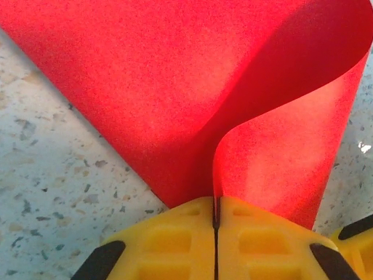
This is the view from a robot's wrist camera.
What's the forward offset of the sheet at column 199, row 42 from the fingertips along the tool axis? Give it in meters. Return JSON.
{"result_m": 0.015}
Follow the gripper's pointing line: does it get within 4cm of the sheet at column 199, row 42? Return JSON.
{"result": false}
